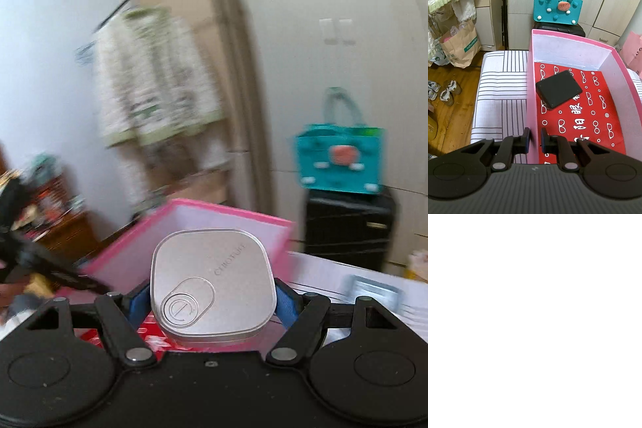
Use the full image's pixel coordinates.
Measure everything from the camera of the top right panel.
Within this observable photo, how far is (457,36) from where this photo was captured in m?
0.65

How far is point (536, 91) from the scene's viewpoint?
246mm

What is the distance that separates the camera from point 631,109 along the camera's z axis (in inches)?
7.52

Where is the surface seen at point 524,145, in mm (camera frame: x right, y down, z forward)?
(-8, 30, 92)

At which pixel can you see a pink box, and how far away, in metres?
[565,35], 0.219 metres

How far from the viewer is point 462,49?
29.48 inches

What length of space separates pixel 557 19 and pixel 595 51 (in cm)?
57.9

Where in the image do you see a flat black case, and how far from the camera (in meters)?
(558, 90), 0.248 meters

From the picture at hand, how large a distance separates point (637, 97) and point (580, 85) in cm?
13.5

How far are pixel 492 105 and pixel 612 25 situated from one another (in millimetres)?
1173

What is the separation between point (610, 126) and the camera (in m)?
0.23

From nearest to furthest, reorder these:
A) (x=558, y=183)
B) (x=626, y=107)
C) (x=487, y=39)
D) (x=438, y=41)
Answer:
(x=558, y=183) → (x=626, y=107) → (x=438, y=41) → (x=487, y=39)

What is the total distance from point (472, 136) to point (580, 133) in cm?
21.1

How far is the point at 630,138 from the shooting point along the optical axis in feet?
0.63

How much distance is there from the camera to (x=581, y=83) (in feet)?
0.89

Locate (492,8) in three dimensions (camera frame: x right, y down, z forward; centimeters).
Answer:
(-36.1, -82.5, 75.2)

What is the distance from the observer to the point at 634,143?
6.95 inches

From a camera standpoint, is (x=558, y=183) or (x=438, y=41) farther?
(x=438, y=41)

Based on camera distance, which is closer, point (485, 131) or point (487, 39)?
point (485, 131)
